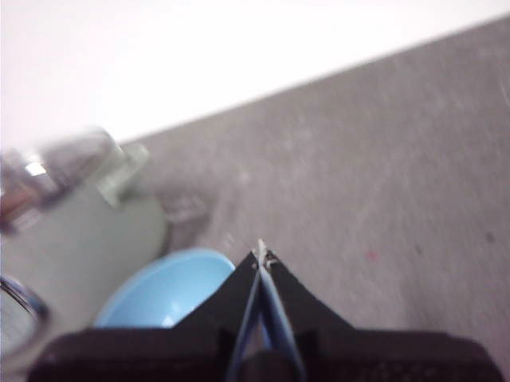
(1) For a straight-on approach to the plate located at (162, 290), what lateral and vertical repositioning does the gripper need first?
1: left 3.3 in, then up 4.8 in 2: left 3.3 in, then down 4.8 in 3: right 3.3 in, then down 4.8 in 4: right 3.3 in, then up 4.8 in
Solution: 2
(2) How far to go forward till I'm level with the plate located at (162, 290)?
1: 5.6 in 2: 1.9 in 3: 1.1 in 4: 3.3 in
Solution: 1
